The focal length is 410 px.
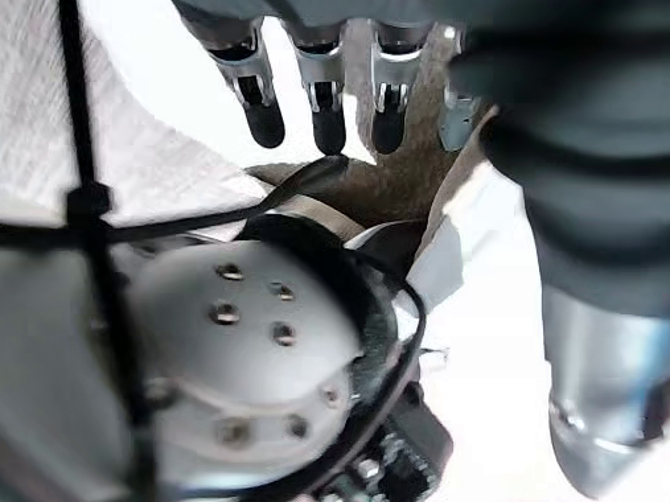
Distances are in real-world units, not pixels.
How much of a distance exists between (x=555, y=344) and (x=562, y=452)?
3.5 cm

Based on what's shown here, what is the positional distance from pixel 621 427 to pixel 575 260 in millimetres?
43

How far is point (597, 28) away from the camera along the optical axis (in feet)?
0.151

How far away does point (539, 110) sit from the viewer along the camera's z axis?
0.057 m

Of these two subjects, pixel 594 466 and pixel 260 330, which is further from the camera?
pixel 594 466

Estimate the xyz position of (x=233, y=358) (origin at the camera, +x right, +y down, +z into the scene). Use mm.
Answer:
(-15, 16, 60)

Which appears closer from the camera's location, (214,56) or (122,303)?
(122,303)

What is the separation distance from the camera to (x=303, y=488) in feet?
0.208

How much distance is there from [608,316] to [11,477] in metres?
0.086

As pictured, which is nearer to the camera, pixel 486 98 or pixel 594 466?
pixel 486 98

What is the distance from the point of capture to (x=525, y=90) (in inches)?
2.23

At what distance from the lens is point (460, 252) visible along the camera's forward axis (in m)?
0.177

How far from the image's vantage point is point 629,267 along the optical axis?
63mm

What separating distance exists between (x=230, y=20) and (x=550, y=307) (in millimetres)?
104

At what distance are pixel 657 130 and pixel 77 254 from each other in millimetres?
79

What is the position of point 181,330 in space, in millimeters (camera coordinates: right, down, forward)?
(-22, 11, 59)

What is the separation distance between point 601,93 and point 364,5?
42 mm

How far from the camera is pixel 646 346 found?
70mm

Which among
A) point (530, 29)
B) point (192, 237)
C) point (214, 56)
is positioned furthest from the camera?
point (214, 56)

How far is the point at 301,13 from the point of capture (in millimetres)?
80

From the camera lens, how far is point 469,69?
61 millimetres

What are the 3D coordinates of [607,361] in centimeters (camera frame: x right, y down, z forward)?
(5.0, 2.0, 7.7)

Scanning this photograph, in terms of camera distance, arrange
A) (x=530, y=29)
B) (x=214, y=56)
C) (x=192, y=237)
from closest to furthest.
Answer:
(x=530, y=29) < (x=192, y=237) < (x=214, y=56)
